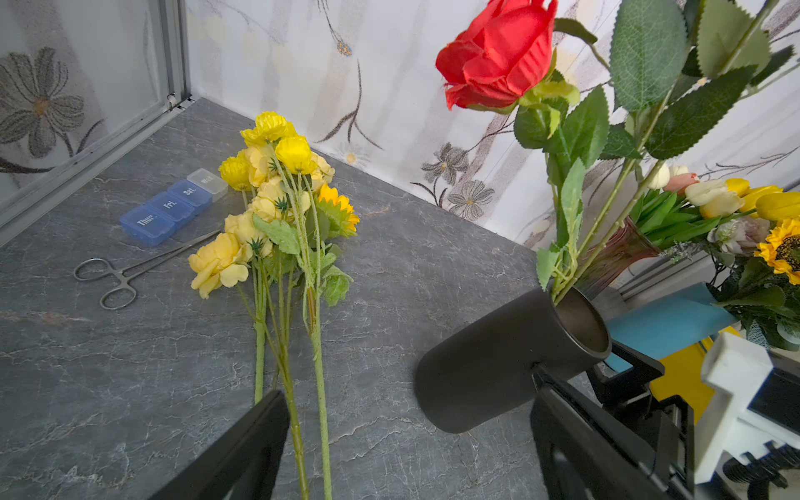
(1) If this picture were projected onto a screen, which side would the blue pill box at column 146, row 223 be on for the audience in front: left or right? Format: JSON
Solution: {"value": "left"}
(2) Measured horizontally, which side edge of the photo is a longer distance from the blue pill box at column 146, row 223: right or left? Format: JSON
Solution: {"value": "right"}
